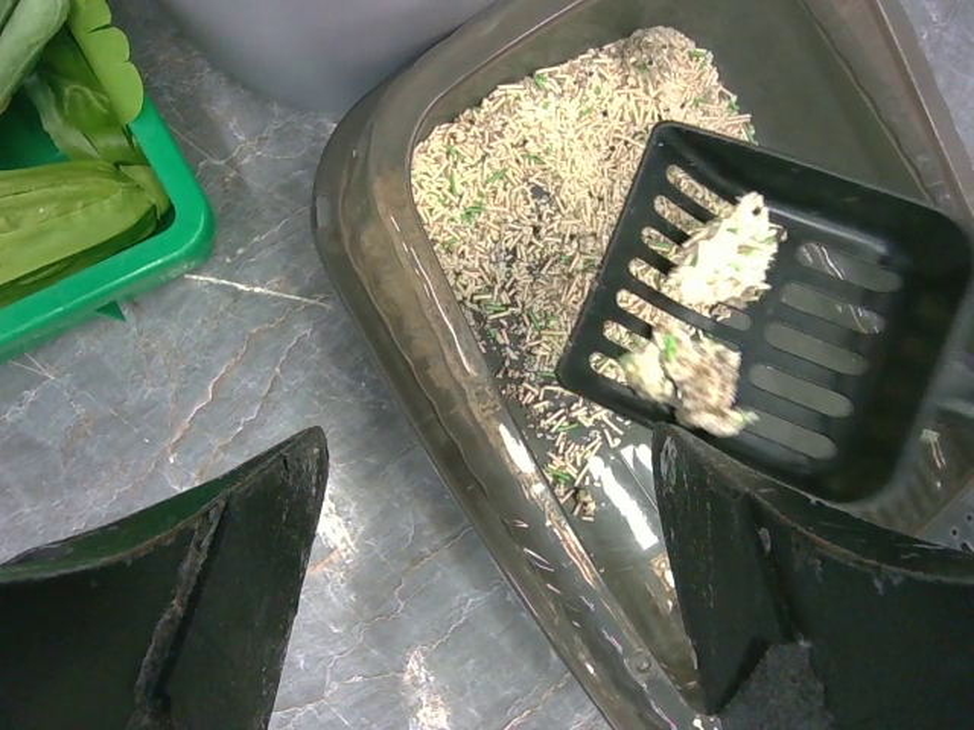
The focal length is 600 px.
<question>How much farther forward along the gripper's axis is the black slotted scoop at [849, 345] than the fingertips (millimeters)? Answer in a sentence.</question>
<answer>Along the tool axis, the black slotted scoop at [849, 345] sits beyond the tool tip by 54mm.</answer>
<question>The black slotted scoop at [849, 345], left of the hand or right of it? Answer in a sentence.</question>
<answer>With the gripper as reference, the black slotted scoop at [849, 345] sits to the right.</answer>
